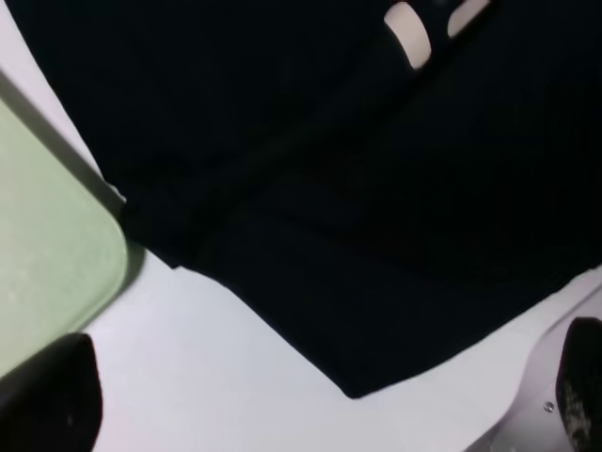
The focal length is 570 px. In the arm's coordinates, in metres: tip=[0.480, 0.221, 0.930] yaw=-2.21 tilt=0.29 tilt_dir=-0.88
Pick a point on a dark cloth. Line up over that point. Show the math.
Dark cloth: pixel (388, 212)
Going straight down, the gripper lands at: (285, 240)
Offset right in the image ≈ 0.058 m
Offset up in the image ≈ 0.014 m
Image right, in the arm's axes = (cos(yaw), sin(yaw)) = (cos(-2.21), sin(-2.21)) = (-0.597, -0.803)
Image up, in the arm's axes = (-sin(yaw), cos(yaw)) = (0.803, -0.597)
Move = offset right × image right + offset up × image up = 0.058 × (-0.597, -0.803) + 0.014 × (0.803, -0.597) = (-0.023, -0.055) m
Goal = tip + move = (0.480, 0.221) + (-0.023, -0.055) = (0.457, 0.166) m
Length of the move = √((-0.023)² + (-0.055)²) = 0.060 m
Lined up already (within 0.02 m)? 0.060 ≥ 0.02, so no
